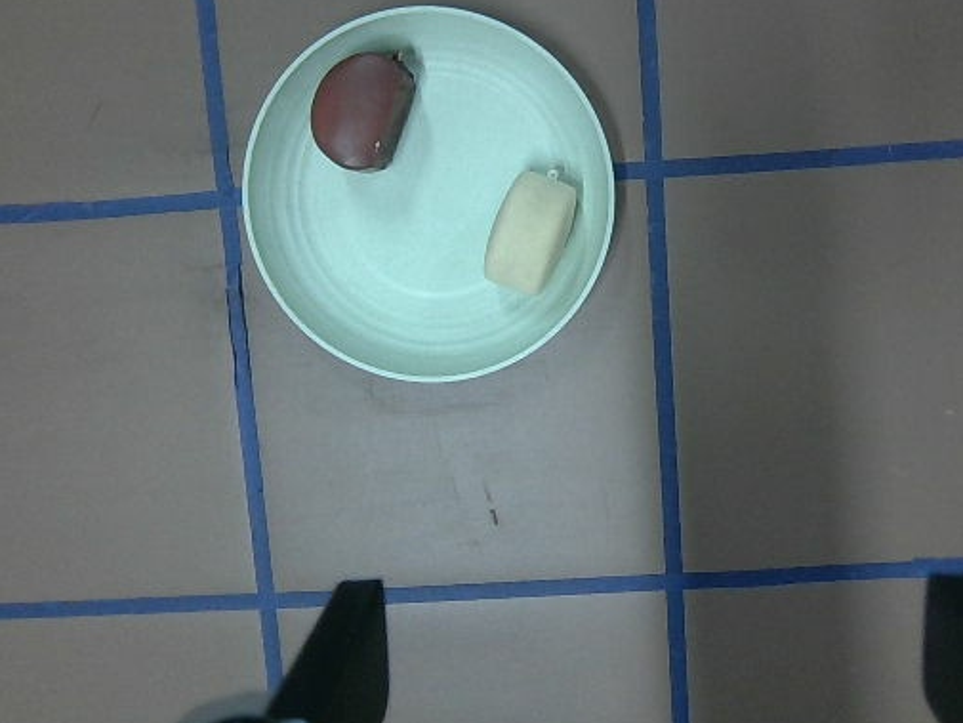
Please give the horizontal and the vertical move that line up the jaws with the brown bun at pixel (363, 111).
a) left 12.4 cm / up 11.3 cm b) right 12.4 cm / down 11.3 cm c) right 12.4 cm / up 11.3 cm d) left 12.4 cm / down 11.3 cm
a)
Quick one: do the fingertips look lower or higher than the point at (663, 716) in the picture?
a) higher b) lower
a)
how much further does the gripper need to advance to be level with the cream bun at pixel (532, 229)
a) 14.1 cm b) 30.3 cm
b)
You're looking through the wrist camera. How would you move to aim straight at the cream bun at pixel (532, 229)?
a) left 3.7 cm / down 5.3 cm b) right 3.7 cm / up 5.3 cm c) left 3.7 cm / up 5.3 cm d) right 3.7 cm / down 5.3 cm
c)
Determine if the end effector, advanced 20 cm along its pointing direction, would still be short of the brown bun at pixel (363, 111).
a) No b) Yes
b)
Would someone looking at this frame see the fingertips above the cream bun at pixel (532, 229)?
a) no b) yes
a)
